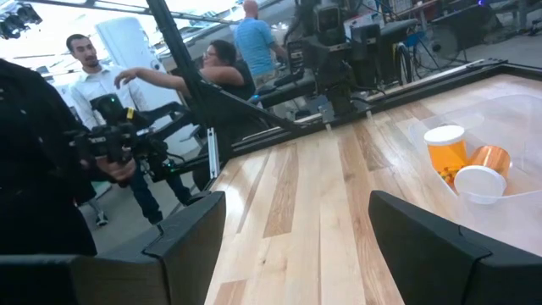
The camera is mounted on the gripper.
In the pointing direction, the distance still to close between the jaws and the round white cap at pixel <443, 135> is 0.229 m.
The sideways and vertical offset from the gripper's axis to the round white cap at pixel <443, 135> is 0.200 m to the right and 0.042 m down.
